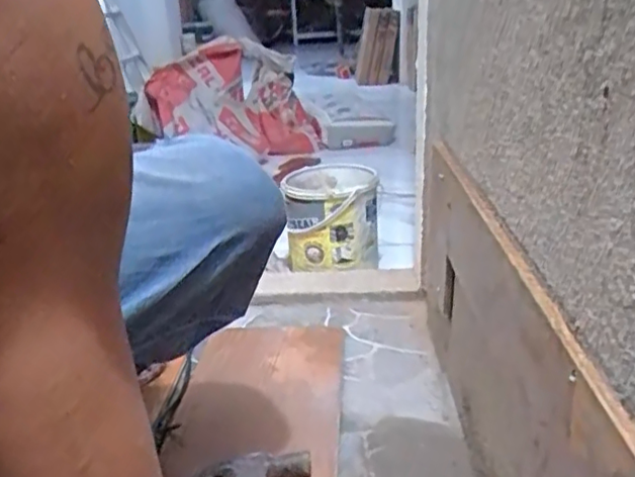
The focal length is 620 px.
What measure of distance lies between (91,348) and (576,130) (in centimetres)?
28.7

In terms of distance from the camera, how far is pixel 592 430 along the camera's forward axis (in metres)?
0.31

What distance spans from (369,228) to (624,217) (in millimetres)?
865

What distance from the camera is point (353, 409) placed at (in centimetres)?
77.8

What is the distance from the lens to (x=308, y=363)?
85.3 centimetres

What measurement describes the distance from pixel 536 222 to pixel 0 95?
35.8 cm

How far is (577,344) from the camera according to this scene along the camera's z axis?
34.9 centimetres

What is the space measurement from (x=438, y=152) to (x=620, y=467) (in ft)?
1.90

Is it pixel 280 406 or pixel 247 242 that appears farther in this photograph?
pixel 280 406

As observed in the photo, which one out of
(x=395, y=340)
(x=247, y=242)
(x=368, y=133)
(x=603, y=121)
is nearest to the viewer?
(x=603, y=121)

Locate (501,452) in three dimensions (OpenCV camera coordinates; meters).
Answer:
(0.165, 0.192, 0.556)

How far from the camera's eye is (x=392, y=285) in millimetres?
1052

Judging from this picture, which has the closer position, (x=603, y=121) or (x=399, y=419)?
(x=603, y=121)

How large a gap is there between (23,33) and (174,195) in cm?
30.7

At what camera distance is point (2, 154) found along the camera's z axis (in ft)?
0.67

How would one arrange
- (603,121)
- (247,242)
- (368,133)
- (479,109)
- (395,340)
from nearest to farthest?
(603,121), (247,242), (479,109), (395,340), (368,133)

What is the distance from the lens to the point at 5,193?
0.681 feet

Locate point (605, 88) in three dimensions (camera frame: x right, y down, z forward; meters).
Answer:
(0.151, -0.079, 0.324)

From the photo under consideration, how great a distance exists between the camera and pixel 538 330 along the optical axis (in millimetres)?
405

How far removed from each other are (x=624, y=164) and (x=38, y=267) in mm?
260

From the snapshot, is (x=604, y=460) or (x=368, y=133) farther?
(x=368, y=133)

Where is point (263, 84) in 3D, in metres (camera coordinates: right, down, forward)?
(-0.200, -0.571, 2.294)

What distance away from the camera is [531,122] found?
461 millimetres
